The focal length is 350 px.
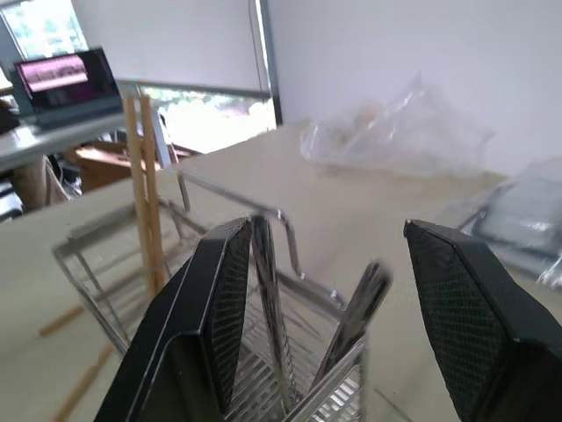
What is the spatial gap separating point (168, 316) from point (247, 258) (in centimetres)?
3.3

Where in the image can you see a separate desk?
(53, 136)

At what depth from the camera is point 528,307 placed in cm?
6.1

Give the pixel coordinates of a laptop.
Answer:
(65, 78)

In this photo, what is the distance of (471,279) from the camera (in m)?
0.067

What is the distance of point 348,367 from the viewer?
0.143 m

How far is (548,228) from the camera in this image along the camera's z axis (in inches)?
14.38

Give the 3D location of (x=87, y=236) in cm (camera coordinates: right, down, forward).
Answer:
(-13.5, 1.8, 24.6)

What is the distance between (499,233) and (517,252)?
3.4cm

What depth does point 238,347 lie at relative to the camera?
76 mm

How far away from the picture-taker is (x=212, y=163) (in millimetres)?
719

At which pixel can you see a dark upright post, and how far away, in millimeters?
(270,53), 993 millimeters

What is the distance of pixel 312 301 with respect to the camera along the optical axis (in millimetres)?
159

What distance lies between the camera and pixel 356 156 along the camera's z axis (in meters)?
0.536

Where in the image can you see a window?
(219, 123)

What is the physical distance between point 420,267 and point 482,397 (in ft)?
0.113

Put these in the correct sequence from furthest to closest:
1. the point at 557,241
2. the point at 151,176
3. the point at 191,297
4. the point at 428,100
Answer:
the point at 428,100, the point at 557,241, the point at 151,176, the point at 191,297

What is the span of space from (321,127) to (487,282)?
59.5 centimetres

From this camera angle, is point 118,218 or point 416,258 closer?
point 416,258

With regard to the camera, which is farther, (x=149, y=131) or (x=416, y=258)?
(x=149, y=131)

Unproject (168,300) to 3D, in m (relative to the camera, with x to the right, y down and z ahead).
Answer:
(-0.020, 0.017, 0.064)
